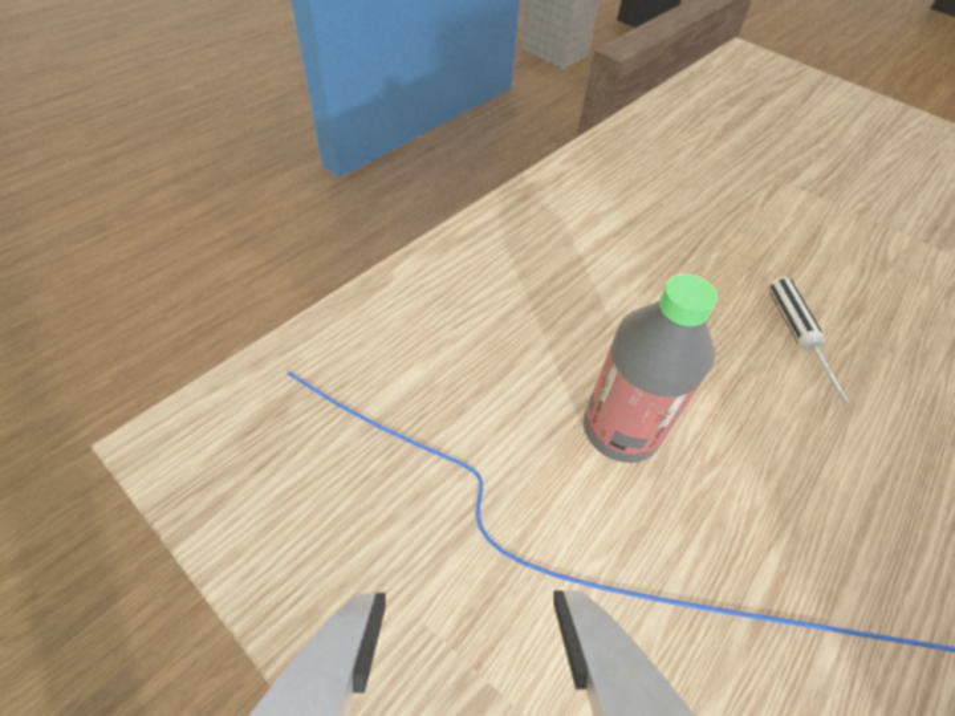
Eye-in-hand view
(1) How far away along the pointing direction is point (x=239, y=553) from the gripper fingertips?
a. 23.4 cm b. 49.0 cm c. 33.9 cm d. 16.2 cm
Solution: a.
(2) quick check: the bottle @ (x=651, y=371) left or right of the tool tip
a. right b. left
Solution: a.
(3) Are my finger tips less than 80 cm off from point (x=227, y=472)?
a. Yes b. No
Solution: a.
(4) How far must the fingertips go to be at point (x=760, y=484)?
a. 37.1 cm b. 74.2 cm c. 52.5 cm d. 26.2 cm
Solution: a.
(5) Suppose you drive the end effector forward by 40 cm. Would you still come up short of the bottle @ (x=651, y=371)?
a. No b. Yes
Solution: a.
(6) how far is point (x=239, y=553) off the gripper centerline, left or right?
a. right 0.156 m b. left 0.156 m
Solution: b.
